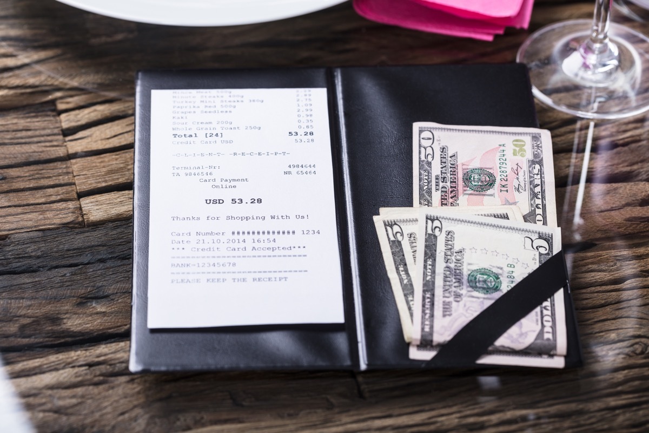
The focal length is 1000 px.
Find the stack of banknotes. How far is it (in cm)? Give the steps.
Location: (475, 238)
Opposite edges: (471, 128), (479, 361)
Apparent span = sqrt((479 - 471)^2 + (361 - 128)^2) = 233 px
Physical span ≈ 10.8 cm
Distance = focal length * physical span / apparent span = 1000 * 10.8 / 233 = 46.4 cm
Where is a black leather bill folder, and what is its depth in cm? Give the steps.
Location: (357, 200)
Opposite edges: (133, 368), (529, 90)
Apparent span = sqrt((529 - 133)^2 + (368 - 90)^2) = 484 px
Physical span ≈ 23.0 cm
Distance = focal length * physical span / apparent span = 1000 * 23.0 / 484 = 47.5 cm
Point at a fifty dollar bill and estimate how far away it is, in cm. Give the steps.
Location: (484, 169)
Opposite edges: (412, 156), (553, 181)
Apparent span = sqrt((553 - 412)^2 + (181 - 156)^2) = 143 px
Physical span ≈ 6.9 cm
Distance = focal length * physical span / apparent span = 1000 * 6.9 / 143 = 48.3 cm
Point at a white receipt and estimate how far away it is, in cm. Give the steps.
Location: (243, 209)
Opposite edges: (237, 90), (249, 324)
Apparent span = sqrt((249 - 237)^2 + (324 - 90)^2) = 234 px
Physical span ≈ 11.0 cm
Distance = focal length * physical span / apparent span = 1000 * 11.0 / 234 = 47.0 cm
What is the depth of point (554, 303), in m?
0.445
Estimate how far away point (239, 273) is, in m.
0.449
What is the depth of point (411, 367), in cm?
43.4
